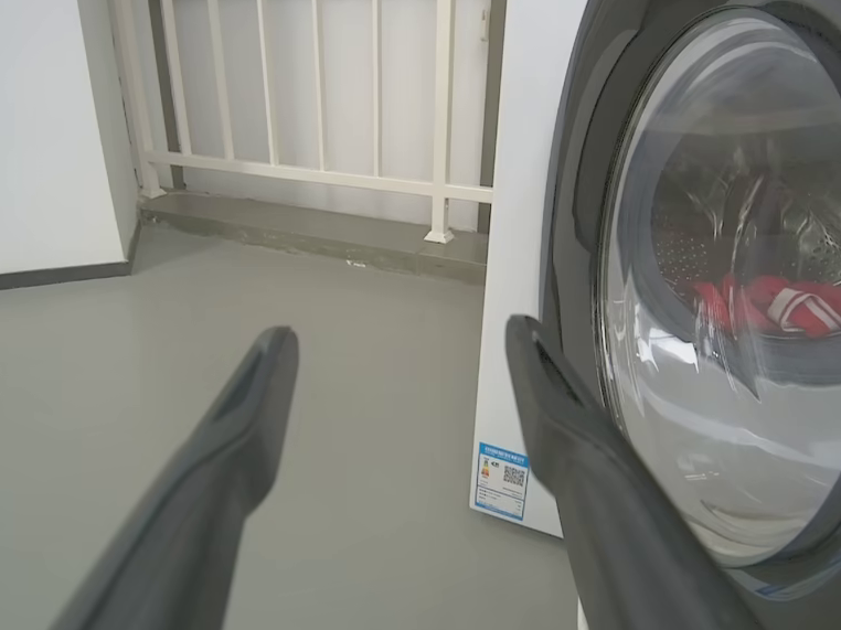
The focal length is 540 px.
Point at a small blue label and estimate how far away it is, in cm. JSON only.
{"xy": [500, 483], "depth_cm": 64.1}
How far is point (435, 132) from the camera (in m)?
1.213
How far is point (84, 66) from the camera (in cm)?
120.1
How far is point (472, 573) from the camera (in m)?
0.611
